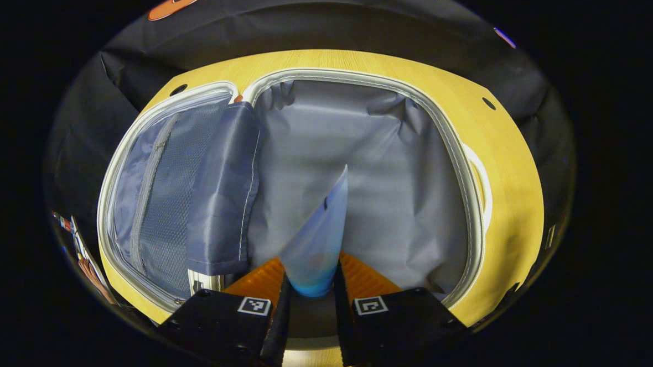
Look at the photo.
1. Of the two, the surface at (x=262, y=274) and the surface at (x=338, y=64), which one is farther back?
surface at (x=338, y=64)
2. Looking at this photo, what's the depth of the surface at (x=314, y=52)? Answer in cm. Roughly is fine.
30
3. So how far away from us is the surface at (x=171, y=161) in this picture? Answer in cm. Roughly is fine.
13
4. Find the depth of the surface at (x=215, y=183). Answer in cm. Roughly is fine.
10
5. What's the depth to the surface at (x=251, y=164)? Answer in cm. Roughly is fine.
14
